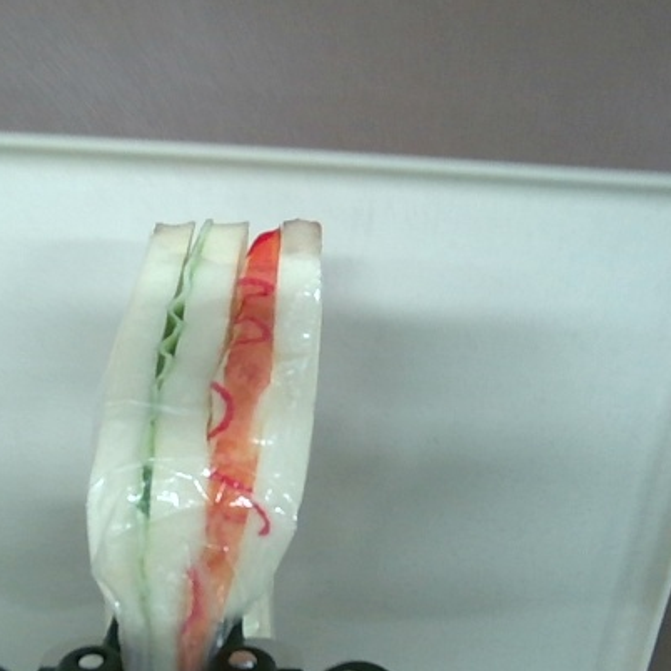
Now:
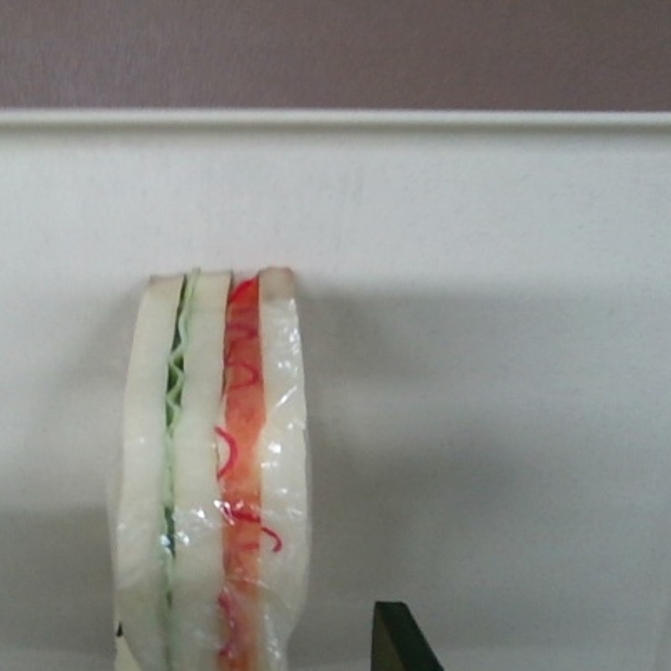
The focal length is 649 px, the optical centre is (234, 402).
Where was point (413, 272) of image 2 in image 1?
[410, 293]
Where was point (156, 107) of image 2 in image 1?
[202, 142]
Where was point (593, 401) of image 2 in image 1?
[557, 410]
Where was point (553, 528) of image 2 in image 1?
[519, 519]
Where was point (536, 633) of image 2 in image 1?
[501, 611]
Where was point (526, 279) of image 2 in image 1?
[505, 304]
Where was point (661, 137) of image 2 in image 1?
[620, 192]
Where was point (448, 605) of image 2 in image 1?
[426, 583]
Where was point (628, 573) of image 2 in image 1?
[581, 561]
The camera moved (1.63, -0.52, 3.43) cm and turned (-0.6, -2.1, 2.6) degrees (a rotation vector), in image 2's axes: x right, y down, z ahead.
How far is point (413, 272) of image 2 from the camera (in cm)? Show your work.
Same point in image 1: (410, 293)
Lens distortion: small
With the camera's turn undone = (410, 293) rotated by (0.6, 2.1, -2.6) degrees = (431, 276)
Disparity in x = 431 - 413 = 18 px
Pixels from centre = 431 - 234 = 197 px
Depth = (focal length × move right - pixels from centre × move ahead) / disparity = (649 × 1.63 - 197 × 3.43) / 18 = (1057.87 - 675.71) / 18 = 382.16 / 18 = 21.2 cm
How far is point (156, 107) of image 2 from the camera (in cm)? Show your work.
Same point in image 1: (202, 142)
Lens distortion: small
With the camera's turn undone = (202, 142) rotated by (0.6, 2.1, -2.6) degrees = (214, 136)
Disparity in x = 214 - 156 = 58 px
Pixels from centre = 214 - 234 = -20 px
Depth = (focal length × move right - pixels from centre × move ahead) / disparity = (649 × 1.63 - (-20) × 3.43) / 58 = (1057.87 - (-68.6)) / 58 = 1126.47 / 58 = 19.4 cm
